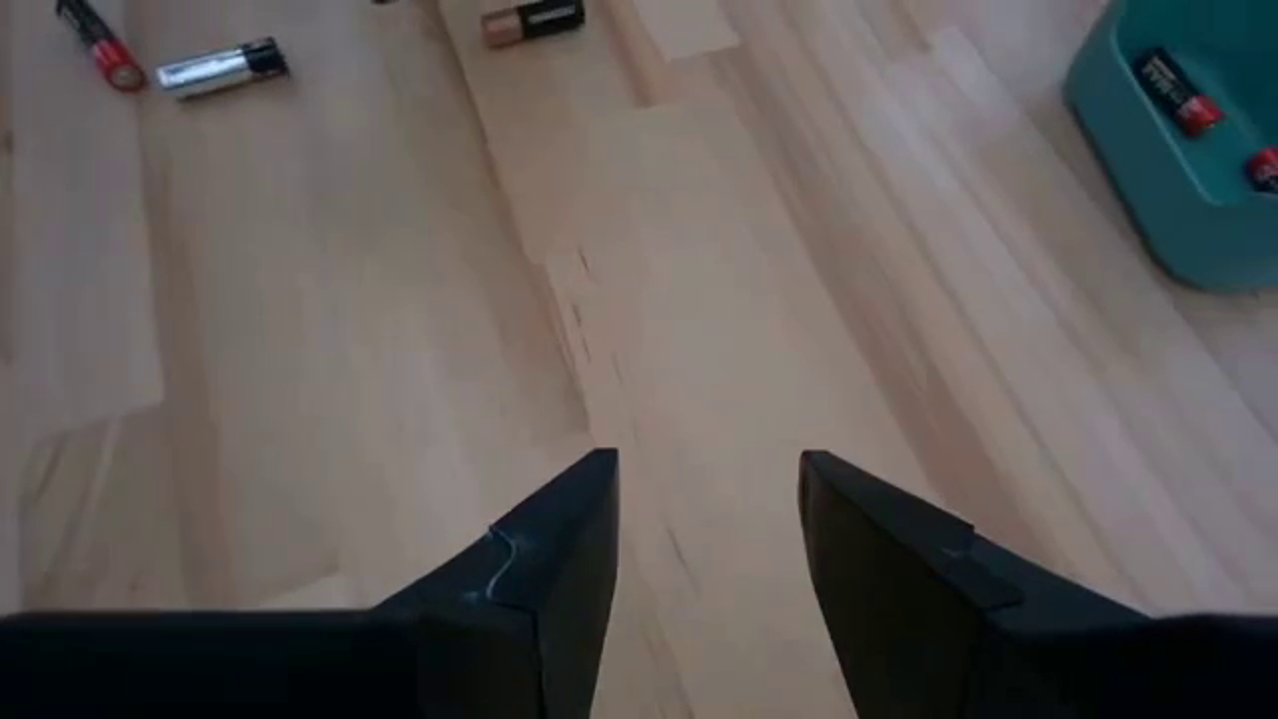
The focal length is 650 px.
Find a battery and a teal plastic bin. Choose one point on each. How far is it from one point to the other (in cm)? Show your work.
Battery: at (250, 62), depth ≈ 28.0 cm
Teal plastic bin: at (1205, 218), depth ≈ 25.6 cm
Gap across the image ≈ 40.2 cm
Depth gap = 28.0 − 25.6 = 2.4 cm
Straight-line distance = √(gap across the image² + depth gap²) = √(40.2² + 2.4²) = 40.3 cm
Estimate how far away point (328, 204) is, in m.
0.267
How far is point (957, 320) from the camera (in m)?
0.268
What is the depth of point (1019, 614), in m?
0.056
